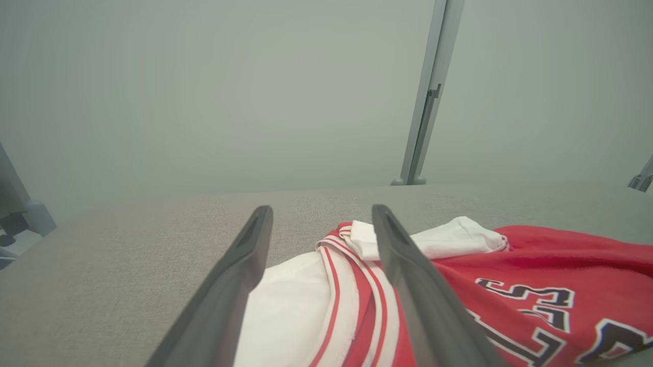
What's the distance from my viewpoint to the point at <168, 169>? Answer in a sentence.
The point at <168, 169> has a depth from the camera of 59.1 cm.
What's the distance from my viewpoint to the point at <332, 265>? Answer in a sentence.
The point at <332, 265> has a depth from the camera of 22.0 cm.
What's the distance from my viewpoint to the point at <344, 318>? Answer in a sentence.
The point at <344, 318> has a depth from the camera of 17.2 cm.
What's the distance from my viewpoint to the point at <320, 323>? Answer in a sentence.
The point at <320, 323> has a depth from the camera of 18.4 cm.
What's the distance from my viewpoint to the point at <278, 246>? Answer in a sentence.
The point at <278, 246> has a depth from the camera of 27.1 cm.
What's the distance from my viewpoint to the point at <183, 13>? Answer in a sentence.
The point at <183, 13> has a depth from the camera of 46.0 cm.
